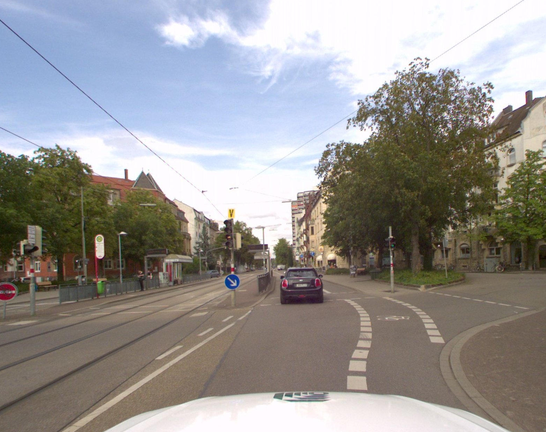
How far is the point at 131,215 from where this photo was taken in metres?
50.2

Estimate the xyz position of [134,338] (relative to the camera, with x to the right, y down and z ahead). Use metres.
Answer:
(-3.17, 2.82, 7.76)

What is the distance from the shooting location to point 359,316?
30.2 ft

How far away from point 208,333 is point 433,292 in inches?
444

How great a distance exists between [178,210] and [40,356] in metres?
77.9

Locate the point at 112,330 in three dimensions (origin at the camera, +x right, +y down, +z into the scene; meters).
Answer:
(-4.30, 3.06, 9.12)

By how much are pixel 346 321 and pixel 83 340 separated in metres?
6.38

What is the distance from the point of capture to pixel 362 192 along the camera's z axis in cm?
2159

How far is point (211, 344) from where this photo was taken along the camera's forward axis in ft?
21.3

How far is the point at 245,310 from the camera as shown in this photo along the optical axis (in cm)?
1154

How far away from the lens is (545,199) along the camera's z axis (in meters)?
31.3

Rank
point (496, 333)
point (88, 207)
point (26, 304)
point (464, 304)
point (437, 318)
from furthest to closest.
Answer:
1. point (88, 207)
2. point (26, 304)
3. point (464, 304)
4. point (437, 318)
5. point (496, 333)

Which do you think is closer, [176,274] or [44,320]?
[44,320]

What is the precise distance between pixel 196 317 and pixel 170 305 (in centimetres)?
517

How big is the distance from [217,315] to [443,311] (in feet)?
22.6

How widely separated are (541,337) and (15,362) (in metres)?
9.68

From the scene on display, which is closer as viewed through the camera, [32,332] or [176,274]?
[32,332]

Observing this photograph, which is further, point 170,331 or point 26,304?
point 26,304

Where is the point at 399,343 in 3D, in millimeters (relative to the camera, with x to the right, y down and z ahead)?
(2444, 2417, 6071)

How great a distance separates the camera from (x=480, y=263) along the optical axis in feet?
124

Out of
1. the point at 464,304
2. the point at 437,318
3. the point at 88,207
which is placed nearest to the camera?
the point at 437,318

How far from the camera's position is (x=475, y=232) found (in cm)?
4425

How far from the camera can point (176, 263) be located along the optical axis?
35.7 meters
